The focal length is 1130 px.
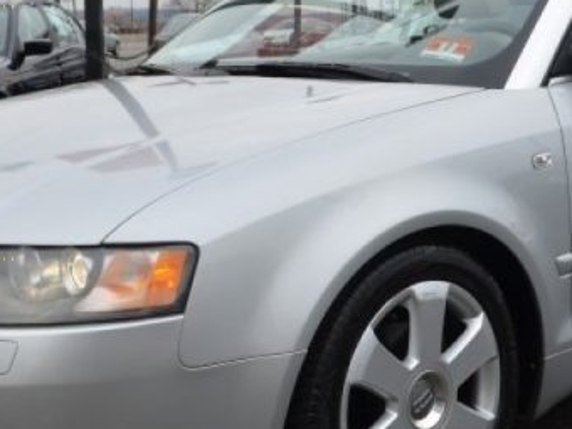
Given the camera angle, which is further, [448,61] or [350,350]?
[448,61]

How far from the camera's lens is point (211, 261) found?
2.19 metres

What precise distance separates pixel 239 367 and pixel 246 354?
3 cm

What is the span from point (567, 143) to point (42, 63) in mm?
6412

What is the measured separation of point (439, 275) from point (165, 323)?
0.70 metres

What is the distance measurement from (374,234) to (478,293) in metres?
0.41

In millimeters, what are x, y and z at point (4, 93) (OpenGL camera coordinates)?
(-1934, 835, -7832)

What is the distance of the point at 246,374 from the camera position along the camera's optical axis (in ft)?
7.31

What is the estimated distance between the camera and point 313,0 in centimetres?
368

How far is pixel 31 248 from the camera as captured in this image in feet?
7.25

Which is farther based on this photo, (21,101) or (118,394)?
(21,101)

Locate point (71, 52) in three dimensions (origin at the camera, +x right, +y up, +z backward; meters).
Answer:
(-1.76, 1.33, -9.34)

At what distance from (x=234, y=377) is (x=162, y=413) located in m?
0.15

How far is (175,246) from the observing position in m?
2.18

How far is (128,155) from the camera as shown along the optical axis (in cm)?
250

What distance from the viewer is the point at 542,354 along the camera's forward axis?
2837 mm

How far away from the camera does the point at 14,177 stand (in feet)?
8.03

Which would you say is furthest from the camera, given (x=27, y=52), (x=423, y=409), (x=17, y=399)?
(x=27, y=52)

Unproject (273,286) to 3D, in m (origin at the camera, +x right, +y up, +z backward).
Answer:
(-0.02, -0.14, -2.25)

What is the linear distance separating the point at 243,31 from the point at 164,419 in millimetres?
1829

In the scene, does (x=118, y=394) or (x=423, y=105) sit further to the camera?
(x=423, y=105)

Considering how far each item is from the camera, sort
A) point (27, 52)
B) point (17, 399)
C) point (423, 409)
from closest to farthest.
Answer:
point (17, 399), point (423, 409), point (27, 52)

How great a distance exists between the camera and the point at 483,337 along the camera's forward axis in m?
2.68
